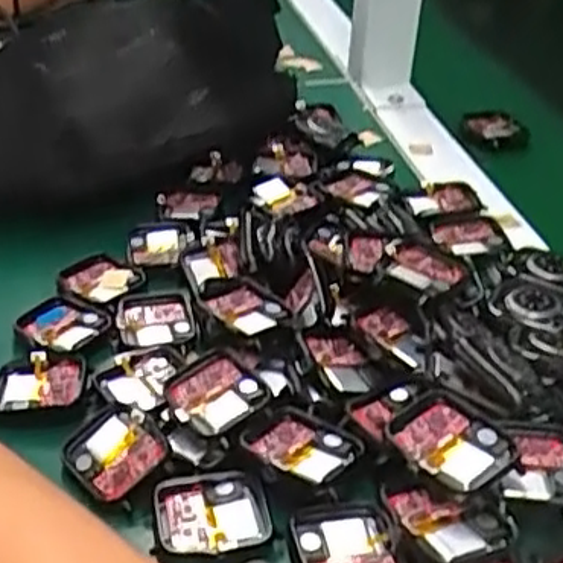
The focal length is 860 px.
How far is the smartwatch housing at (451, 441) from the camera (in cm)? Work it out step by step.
Opposite edges: (403, 412), (501, 475)
Physical span ≈ 4.5 cm
Span in the image = √((501 - 403)² + (475 - 412)²) = 117 px
Depth = focal length × physical span / span in the image = 860 × 4.5 / 117 = 33.1 cm
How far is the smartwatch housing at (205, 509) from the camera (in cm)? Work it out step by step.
Opposite edges: (153, 513), (269, 514)
Physical span ≈ 4.4 cm
Span in the image = √((269 - 153)² + (514 - 513)²) = 116 px
Depth = focal length × physical span / span in the image = 860 × 4.4 / 116 = 32.6 cm
